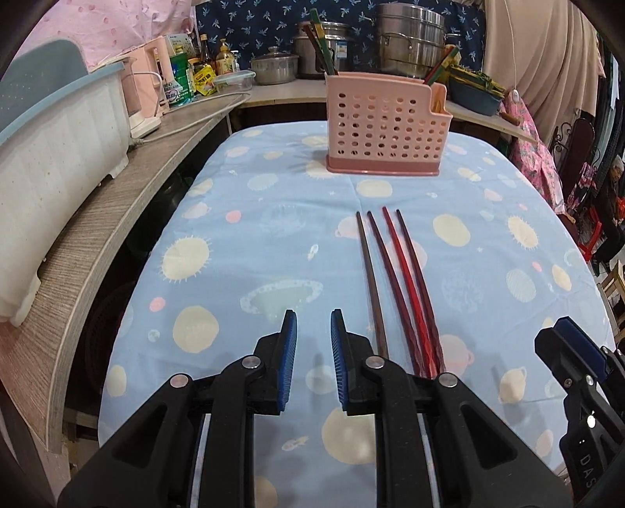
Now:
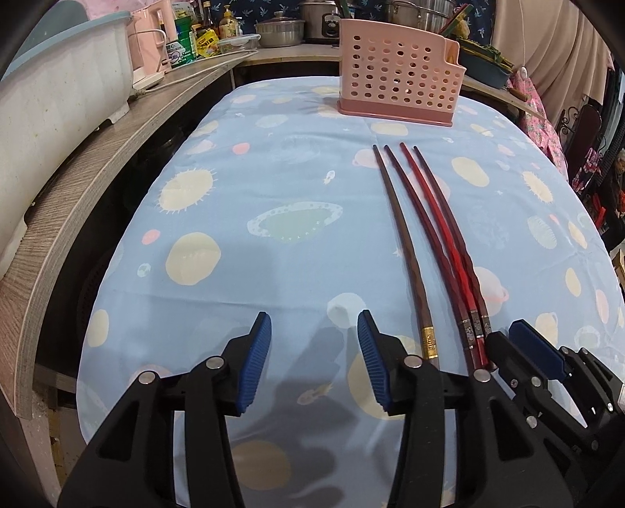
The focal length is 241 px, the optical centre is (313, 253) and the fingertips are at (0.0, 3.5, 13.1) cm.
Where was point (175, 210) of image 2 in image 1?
[177, 279]
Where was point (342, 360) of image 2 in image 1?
[318, 417]
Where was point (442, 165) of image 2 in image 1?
[423, 227]
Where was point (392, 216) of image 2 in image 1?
[368, 290]
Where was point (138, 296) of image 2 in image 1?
[150, 358]
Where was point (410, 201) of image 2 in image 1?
[386, 273]
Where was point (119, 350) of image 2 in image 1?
[136, 401]
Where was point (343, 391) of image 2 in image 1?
[318, 442]
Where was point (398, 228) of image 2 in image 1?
[371, 303]
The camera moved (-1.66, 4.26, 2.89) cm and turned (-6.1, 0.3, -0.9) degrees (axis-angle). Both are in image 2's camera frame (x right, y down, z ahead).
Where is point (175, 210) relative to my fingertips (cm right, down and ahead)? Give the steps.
In image 1: (177, 279)
Lens distortion: too large to triangulate
Depth by eye ≈ 19.9 cm
Right of the camera ≈ -13.1 cm
Down from the camera ≈ -4.1 cm
From the fingertips = (right, down, depth) − fingertips = (-13.1, -4.1, 19.9) − (0.0, 3.5, 13.1) = (-13.1, -7.6, 6.8) cm
Is that point where the fingertips would close? no
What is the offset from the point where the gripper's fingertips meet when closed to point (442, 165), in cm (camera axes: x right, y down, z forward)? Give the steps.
In image 1: (423, 227)
Lens distortion: too large to triangulate
Depth by eye ≈ 23.0 cm
Right of the camera ≈ 14.6 cm
Down from the camera ≈ -9.9 cm
From the fingertips = (right, down, depth) − fingertips = (14.6, -9.9, 23.0) − (0.0, 3.5, 13.1) = (14.6, -13.4, 9.9) cm
Is that point where the fingertips would close? no
